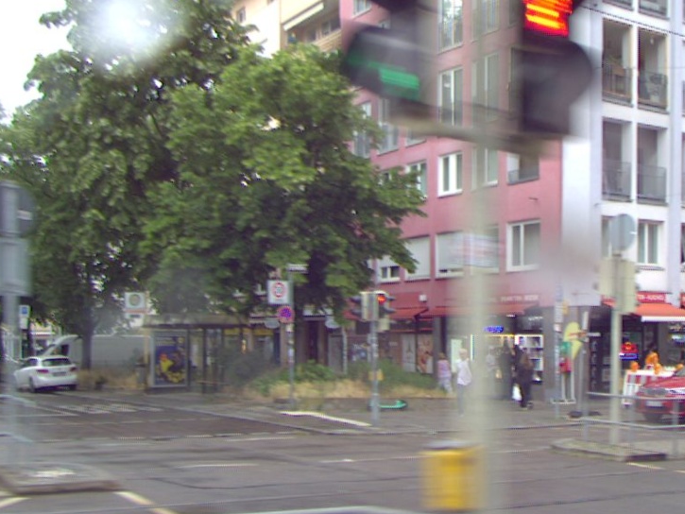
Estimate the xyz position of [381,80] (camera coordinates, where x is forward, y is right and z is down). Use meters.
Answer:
(2.82, 0.12, -0.50)

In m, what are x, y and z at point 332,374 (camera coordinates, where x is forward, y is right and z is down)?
(27.41, -0.31, 3.34)

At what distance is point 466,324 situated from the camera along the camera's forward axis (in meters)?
2.92

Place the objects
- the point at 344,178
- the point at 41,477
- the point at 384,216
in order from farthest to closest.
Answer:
1. the point at 384,216
2. the point at 344,178
3. the point at 41,477

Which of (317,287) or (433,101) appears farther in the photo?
(317,287)

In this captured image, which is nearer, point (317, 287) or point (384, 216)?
point (317, 287)

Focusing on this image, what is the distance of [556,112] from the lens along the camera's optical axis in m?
3.03

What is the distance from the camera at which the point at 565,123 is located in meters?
3.03

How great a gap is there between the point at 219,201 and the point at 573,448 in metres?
17.8

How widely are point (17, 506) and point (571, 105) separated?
23.7 ft

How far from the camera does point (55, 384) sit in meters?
38.1

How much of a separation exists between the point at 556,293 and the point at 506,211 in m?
21.7

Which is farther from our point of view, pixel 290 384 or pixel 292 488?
pixel 290 384

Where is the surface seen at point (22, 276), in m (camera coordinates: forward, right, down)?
(10.85, -3.64, 0.23)

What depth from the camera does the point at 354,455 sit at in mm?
12908

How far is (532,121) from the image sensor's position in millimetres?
3004

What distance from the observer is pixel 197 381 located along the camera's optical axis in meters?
33.8

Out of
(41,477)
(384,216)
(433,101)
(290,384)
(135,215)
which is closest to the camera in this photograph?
(433,101)

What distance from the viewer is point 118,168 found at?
3442cm

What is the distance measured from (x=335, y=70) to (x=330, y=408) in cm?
2054

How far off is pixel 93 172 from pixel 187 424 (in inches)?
797

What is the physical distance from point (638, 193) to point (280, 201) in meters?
11.9

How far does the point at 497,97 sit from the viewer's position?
2.99 m
